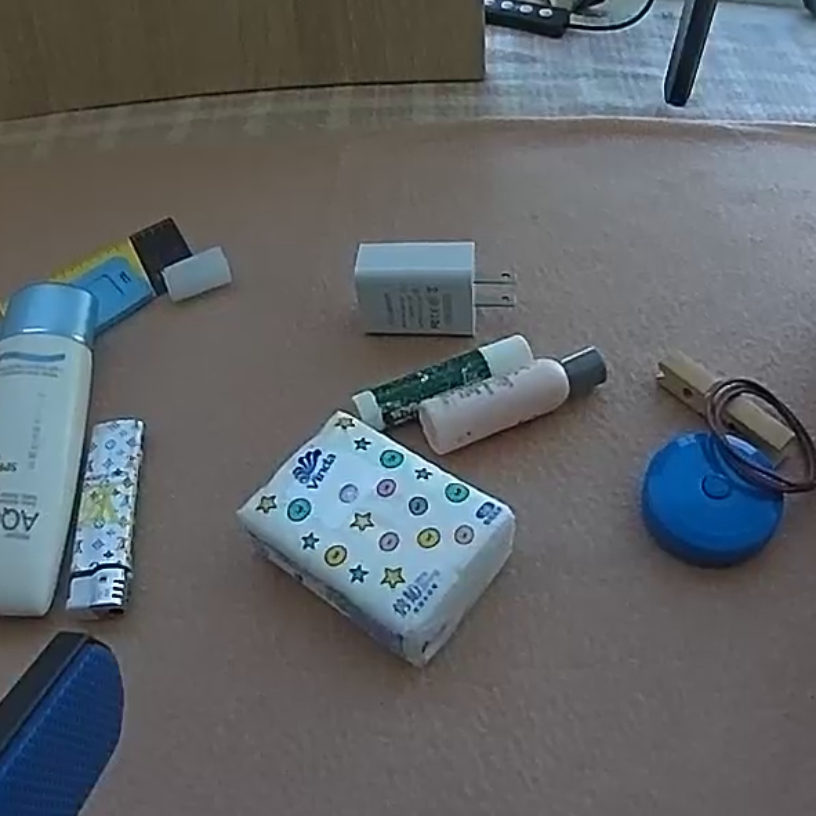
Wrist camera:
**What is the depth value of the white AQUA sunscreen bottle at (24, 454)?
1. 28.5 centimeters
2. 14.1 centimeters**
1.

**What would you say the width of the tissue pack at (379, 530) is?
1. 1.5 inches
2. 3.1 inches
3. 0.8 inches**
2.

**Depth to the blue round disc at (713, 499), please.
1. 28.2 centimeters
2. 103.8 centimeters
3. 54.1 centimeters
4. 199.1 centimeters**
1.

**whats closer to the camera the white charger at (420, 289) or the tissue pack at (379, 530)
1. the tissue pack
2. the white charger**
1.

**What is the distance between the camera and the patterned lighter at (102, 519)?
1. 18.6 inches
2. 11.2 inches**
2.

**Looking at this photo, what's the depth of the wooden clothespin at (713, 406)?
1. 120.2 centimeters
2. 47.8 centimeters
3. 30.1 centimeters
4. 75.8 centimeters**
3.

